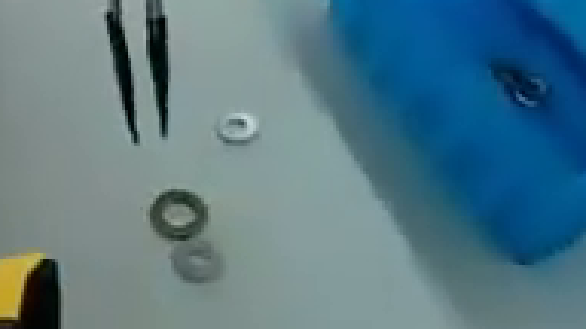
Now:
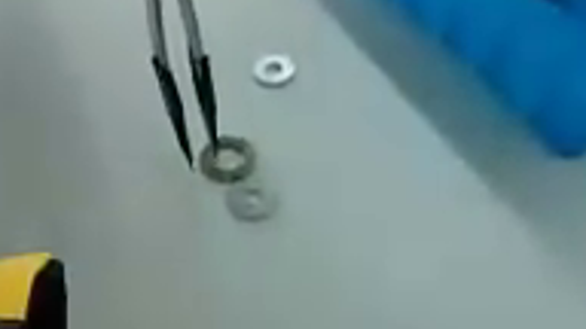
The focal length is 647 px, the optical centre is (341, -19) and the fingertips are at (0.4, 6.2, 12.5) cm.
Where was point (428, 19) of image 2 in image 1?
[400, 99]
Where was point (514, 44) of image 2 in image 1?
[484, 138]
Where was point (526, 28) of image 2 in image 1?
[498, 123]
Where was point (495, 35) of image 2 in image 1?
[466, 126]
